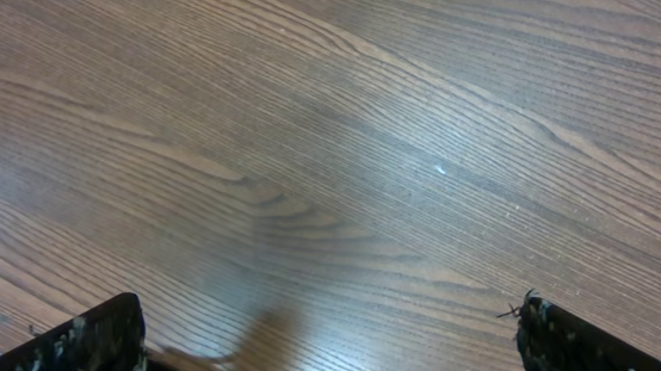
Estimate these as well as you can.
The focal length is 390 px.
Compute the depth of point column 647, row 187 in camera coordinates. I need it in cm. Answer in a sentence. The z-distance from the camera to point column 647, row 187 is 35.0 centimetres.
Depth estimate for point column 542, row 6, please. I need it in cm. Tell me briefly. The depth at point column 542, row 6 is 34.5 centimetres.
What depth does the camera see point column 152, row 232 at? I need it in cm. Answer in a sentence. Point column 152, row 232 lies at roughly 37.5 centimetres from the camera.
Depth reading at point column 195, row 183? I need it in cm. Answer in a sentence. Point column 195, row 183 has a depth from the camera of 37.0 centimetres.
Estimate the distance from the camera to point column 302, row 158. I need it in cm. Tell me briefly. The depth of point column 302, row 158 is 36.3 centimetres.
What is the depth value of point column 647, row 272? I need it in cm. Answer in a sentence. The z-distance from the camera to point column 647, row 272 is 35.5 centimetres.
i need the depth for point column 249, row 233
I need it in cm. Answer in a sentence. From the lens, point column 249, row 233 is about 37.0 centimetres away.
